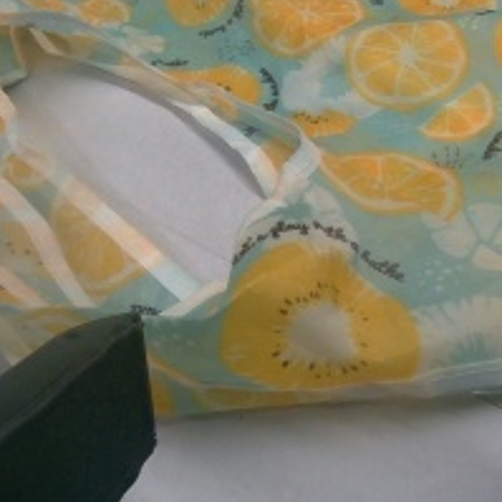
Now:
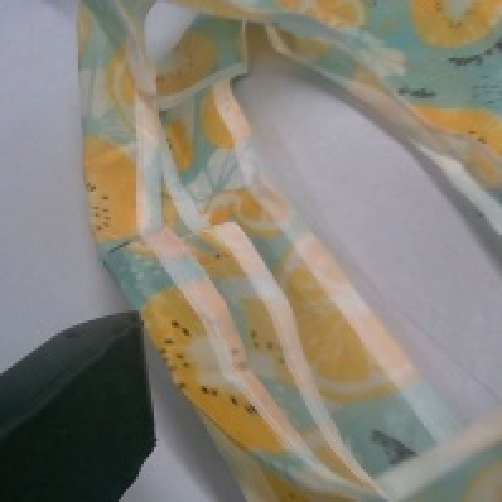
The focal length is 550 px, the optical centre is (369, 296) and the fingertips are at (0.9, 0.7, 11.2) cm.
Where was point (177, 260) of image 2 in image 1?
out of view
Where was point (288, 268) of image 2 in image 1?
[55, 206]
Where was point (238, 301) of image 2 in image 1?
out of view
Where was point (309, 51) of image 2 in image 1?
[80, 49]
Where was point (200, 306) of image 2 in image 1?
out of view
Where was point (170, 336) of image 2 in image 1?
out of view
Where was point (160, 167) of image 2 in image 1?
out of view
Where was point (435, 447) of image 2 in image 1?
[178, 303]
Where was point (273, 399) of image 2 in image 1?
[25, 284]
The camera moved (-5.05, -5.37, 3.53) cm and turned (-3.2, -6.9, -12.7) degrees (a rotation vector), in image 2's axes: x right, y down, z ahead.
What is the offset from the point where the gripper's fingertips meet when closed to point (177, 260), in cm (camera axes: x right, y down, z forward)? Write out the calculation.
Same point in image 1: out of view, so can't triangulate
Estimated depth ≈ 13.7 cm
Right of the camera = (x − centre x) × depth ÷ focal length = (177 − 369) × 13.7 ÷ 550 = -4.8 cm
Down from the camera = (y − centre y) × depth ÷ focal length = (260 − 296) × 13.7 ÷ 550 = -0.9 cm
From the fingertips = (right, down, depth) − fingertips = (-4.8, -0.9, 13.7) − (0.9, 0.7, 11.2) = (-5.7, -1.6, 2.5) cm
Between the fingers? no
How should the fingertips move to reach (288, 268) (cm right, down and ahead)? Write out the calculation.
Same point in image 1: (55, 206)
Lens distortion: small
With the camera's turn undone = (55, 206) rotated by (3.2, 6.9, 12.7) degrees = (162, 123)
Parallax in y = 123 − 268 = -145 px
Pixels from centre = 123 − 296 = -173 px
Depth = (focal length × move down − pixels from centre × move ahead) ÷ parallax = (550 × (-5.37) − (-173) × 3.53) ÷ (-145) = (-2953.5 − (-610.69)) ÷ (-145) = -2342.81 ÷ (-145) = 16.2 cm
Right of the camera = (x − centre x) × depth ÷ focal length = (288 − 369) × 16.2 ÷ 550 = -2.4 cm
Down from the camera = (y − centre y) × depth ÷ focal length = (268 − 296) × 16.2 ÷ 550 = -0.8 cm
From the fingertips = (right, down, depth) − fingertips = (-2.4, -0.8, 16.2) − (0.9, 0.7, 11.2) = (-3.3, -1.5, 5.0) cm
Between the fingers? no
